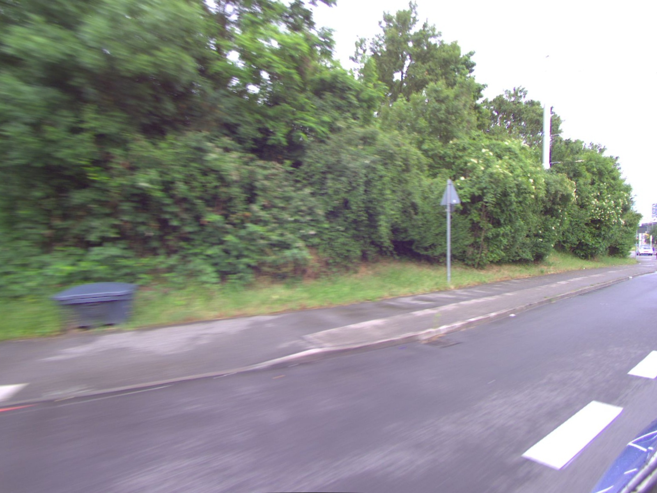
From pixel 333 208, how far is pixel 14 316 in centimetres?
725

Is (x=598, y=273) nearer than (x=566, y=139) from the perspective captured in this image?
Yes

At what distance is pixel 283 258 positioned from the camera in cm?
968

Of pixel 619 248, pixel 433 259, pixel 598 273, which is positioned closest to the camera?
pixel 433 259

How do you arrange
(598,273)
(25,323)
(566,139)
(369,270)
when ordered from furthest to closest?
(566,139), (598,273), (369,270), (25,323)

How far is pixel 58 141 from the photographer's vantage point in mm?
7581

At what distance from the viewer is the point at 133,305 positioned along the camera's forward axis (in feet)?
24.4

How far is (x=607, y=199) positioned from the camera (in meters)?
25.9

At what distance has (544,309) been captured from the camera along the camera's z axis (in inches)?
384

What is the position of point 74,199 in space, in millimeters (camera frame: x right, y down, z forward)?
(-5148, -925, 8091)

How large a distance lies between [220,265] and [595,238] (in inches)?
1015

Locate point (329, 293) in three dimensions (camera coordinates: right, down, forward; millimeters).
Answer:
(27, 1013, 9253)

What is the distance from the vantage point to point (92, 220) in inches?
338

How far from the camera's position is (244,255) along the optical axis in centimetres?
970

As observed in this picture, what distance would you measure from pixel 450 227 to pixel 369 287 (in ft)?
17.5

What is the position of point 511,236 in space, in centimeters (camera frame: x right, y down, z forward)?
(728, -41, 1653)

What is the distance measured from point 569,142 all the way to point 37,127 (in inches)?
1051

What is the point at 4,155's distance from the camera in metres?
7.57

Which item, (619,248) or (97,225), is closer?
(97,225)

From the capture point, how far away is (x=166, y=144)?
8862 millimetres

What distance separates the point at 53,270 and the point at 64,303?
1.26 metres

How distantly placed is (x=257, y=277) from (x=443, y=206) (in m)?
7.45

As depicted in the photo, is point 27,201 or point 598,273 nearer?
point 27,201
